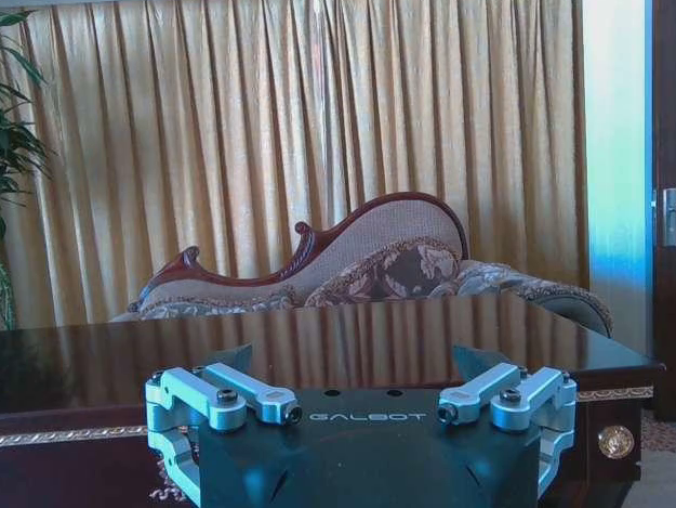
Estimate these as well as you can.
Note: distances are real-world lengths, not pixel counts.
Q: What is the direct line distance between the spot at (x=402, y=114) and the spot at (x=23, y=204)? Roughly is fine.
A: 241 cm or so.
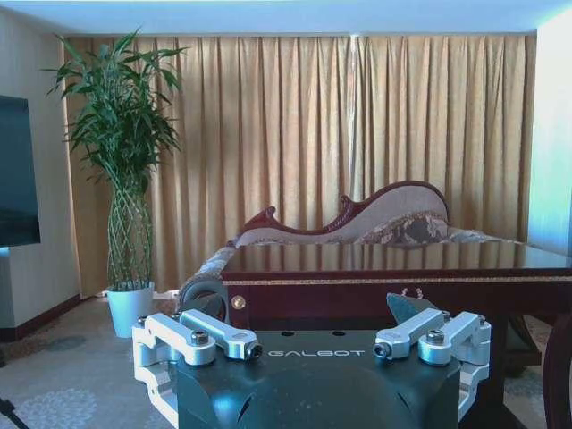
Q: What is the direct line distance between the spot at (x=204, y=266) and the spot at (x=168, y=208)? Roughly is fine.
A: 135 cm or so.
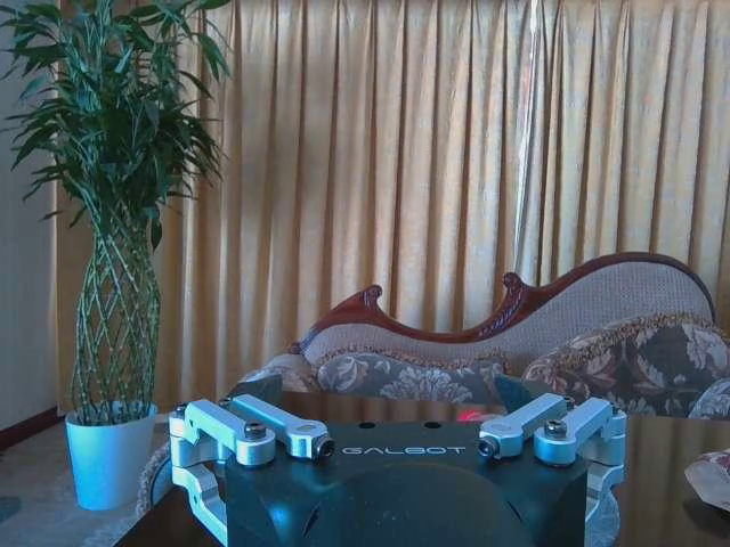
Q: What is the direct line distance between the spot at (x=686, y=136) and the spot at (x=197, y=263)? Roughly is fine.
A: 264 cm or so.
